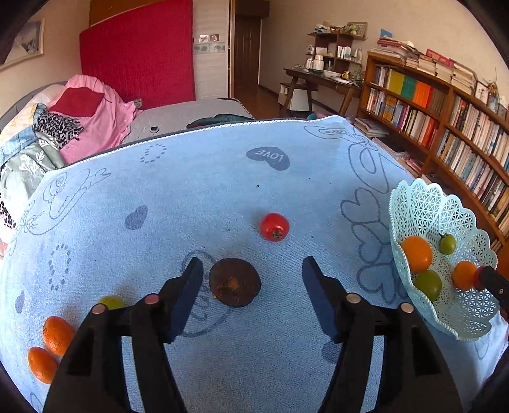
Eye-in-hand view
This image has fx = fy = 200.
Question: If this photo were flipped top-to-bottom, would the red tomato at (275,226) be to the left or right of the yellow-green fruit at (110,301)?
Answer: right

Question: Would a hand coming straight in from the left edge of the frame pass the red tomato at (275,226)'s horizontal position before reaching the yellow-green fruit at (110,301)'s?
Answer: no

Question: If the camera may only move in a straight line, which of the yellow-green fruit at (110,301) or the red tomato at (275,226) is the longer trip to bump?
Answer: the red tomato

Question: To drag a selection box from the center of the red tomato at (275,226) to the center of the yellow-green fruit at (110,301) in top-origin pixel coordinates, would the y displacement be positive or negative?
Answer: positive

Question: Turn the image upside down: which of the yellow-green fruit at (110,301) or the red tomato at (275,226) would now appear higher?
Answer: the yellow-green fruit

